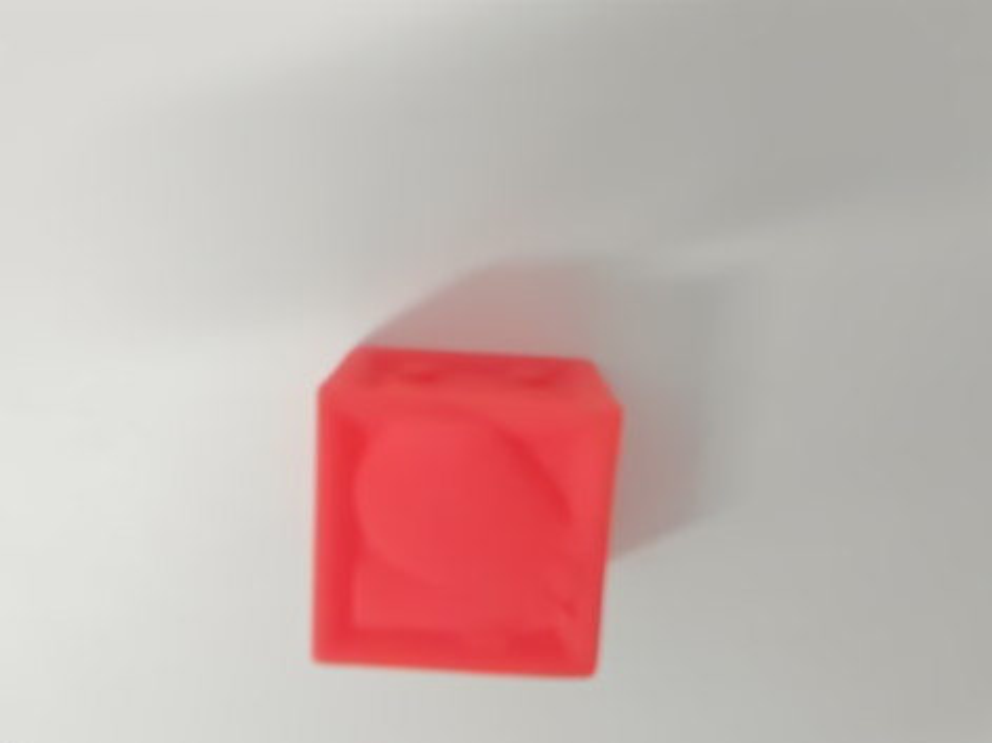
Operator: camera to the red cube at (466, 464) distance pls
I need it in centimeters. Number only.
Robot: 19.1
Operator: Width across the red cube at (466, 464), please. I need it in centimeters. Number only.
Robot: 5.3
